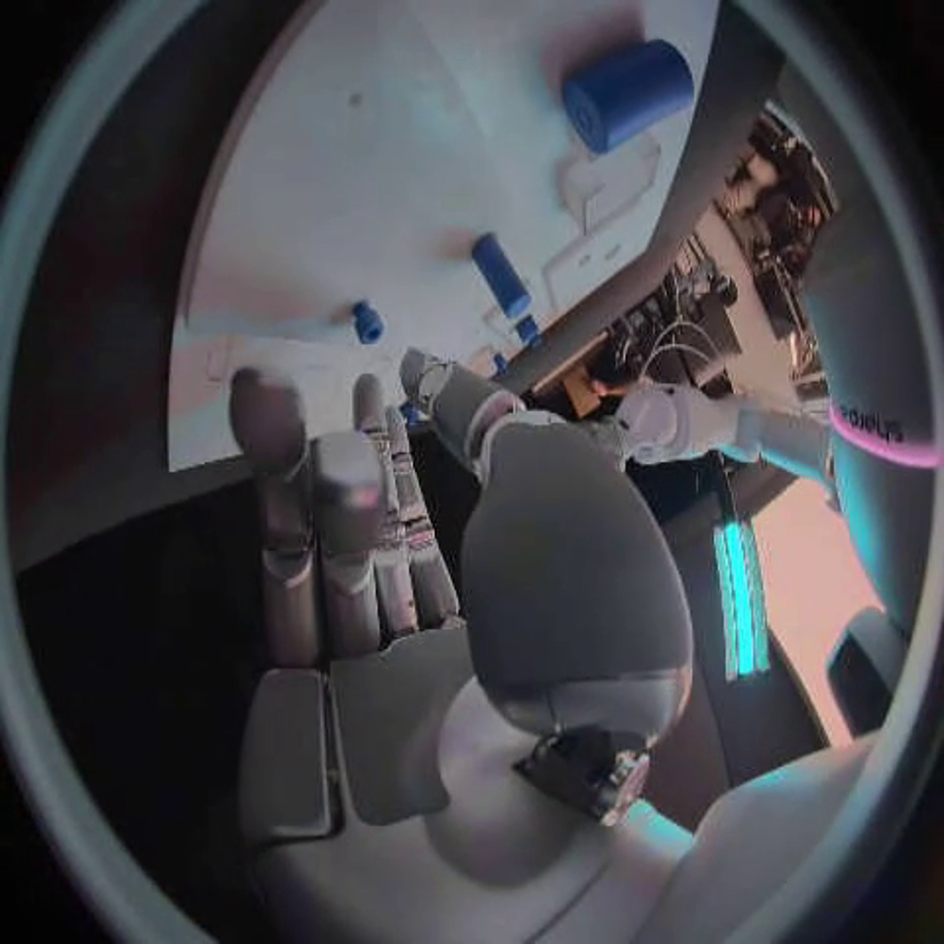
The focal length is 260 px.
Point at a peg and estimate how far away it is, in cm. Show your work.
Position in the image: (498, 266)
Opposite edges: (478, 239), (523, 315)
Apparent size = √((523 − 478)² + (315 − 239)²) = 88 px
Real size ≈ 4.5 cm
Depth = focal length × real size / apparent size = 260 × 4.5 / 88 = 13.3 cm
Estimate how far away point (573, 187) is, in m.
0.120
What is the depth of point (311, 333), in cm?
12.0
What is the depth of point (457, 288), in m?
0.167
